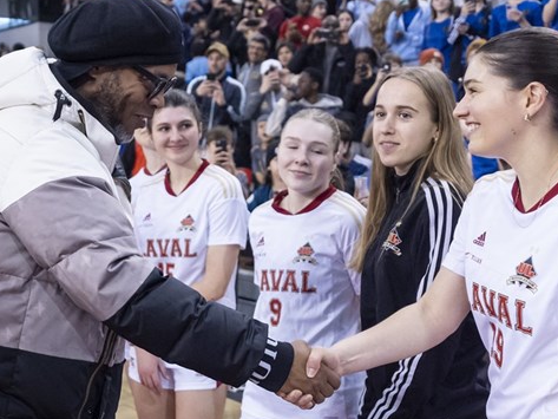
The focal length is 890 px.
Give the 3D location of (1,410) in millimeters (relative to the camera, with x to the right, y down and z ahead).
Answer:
(-555, 403, 1835)

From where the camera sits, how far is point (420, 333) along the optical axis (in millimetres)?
2087

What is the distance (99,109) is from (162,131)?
1709 mm

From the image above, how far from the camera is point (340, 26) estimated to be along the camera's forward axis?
9860 millimetres

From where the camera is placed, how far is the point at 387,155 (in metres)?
2.62

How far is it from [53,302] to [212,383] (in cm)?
169

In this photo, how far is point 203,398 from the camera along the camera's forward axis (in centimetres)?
341

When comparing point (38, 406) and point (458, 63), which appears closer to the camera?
point (38, 406)

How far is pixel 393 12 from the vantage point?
352 inches

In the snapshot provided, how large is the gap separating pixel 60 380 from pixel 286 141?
1.54 m

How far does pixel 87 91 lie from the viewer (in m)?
2.03

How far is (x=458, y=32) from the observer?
314 inches

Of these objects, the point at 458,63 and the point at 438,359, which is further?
the point at 458,63

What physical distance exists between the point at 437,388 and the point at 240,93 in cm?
685

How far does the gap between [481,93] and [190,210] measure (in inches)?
77.1

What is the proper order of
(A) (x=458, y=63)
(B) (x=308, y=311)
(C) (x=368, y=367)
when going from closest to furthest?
1. (C) (x=368, y=367)
2. (B) (x=308, y=311)
3. (A) (x=458, y=63)

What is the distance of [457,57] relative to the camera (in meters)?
7.93

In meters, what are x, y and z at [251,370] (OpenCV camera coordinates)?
(-0.06, 0.35, 1.95)

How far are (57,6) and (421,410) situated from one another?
19866 mm

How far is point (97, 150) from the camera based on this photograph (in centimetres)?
198

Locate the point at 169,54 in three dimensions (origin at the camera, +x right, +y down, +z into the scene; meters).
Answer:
(-0.25, -0.35, 2.04)

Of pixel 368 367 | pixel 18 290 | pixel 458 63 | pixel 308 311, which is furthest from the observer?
pixel 458 63
